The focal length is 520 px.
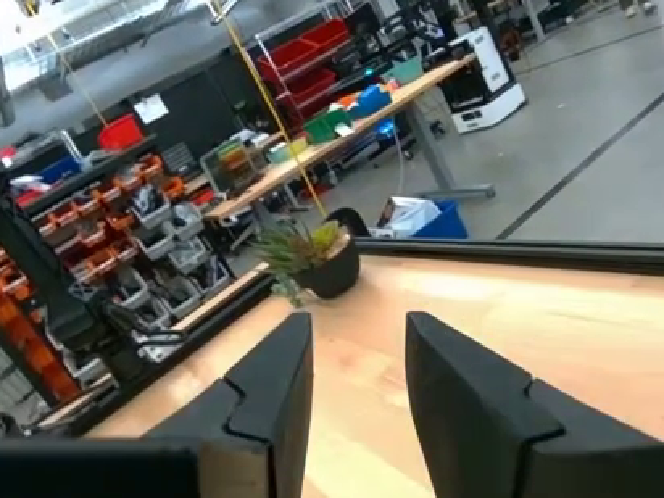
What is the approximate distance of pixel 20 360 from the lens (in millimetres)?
2347

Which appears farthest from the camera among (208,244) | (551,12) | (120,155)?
(551,12)

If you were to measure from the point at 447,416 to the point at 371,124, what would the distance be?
8.835ft

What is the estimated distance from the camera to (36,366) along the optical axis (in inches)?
93.19

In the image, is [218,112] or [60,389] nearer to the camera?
[60,389]

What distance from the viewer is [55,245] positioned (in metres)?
2.145

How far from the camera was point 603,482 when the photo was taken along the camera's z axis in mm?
47

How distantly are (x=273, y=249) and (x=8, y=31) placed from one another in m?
4.559

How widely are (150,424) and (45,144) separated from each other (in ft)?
13.238

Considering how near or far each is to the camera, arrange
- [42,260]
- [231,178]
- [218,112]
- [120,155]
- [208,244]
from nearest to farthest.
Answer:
[42,260] → [120,155] → [208,244] → [231,178] → [218,112]

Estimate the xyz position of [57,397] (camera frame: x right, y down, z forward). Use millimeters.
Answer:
(-1317, 710, 2421)

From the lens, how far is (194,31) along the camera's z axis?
15.634 ft

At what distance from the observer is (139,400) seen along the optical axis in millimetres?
715

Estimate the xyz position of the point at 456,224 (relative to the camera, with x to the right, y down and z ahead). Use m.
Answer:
(0.633, -0.124, 2.704)

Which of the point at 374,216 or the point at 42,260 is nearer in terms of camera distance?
the point at 42,260

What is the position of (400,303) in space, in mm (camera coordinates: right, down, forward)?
(77, 62, 600)

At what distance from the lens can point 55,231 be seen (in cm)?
210.4

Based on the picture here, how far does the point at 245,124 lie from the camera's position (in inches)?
193.30

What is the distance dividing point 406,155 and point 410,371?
4453 millimetres

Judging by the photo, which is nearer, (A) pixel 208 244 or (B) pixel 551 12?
(A) pixel 208 244

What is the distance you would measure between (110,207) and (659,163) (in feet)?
8.079

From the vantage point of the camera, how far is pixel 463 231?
8.958 ft

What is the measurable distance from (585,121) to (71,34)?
4.052 m
